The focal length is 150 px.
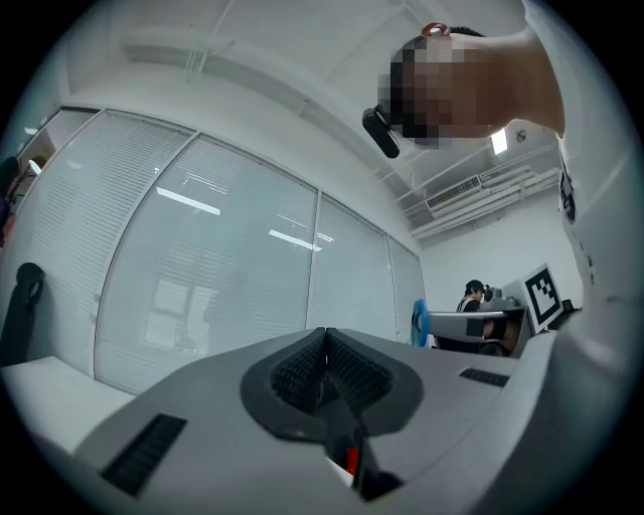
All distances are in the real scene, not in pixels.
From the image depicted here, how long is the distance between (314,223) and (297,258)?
12.33 inches

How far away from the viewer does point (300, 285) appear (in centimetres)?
88.2

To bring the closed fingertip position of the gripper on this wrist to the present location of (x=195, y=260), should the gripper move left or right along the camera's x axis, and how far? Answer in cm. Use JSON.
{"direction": "left", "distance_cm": 60.0}

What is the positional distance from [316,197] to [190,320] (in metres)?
1.143

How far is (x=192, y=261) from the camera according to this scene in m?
0.574

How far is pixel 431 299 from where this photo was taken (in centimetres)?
202.3

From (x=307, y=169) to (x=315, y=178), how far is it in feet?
0.355

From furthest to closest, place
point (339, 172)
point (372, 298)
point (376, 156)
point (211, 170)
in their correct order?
point (376, 156), point (339, 172), point (372, 298), point (211, 170)

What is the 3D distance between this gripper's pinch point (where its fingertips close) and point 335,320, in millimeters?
921

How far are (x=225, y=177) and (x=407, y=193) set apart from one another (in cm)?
241.2

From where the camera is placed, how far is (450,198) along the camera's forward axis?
1.667 m

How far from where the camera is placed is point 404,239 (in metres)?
2.065

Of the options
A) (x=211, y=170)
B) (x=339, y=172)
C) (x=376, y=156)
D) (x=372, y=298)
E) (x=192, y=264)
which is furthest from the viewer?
(x=376, y=156)

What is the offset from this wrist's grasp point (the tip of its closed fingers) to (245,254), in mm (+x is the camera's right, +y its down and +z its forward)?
(-416, -54, 631)

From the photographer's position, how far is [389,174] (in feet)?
6.604

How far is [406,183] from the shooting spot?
211.4 cm

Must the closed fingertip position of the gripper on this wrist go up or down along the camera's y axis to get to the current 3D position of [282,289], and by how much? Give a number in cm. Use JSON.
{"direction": "down", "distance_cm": 13.4}

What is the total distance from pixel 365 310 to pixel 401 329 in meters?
0.653

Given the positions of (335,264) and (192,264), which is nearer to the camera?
(192,264)

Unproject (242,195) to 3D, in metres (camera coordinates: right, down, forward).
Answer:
(-0.487, -0.357, 0.814)

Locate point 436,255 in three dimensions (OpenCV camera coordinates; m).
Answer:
(1.877, 0.014, 2.199)

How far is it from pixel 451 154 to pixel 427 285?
79.91 inches

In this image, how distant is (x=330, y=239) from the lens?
1.145 m

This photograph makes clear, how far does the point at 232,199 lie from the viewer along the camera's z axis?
77.2 centimetres

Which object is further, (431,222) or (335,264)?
(431,222)

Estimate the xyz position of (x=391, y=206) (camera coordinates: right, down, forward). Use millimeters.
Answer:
(1053, -747, 2168)
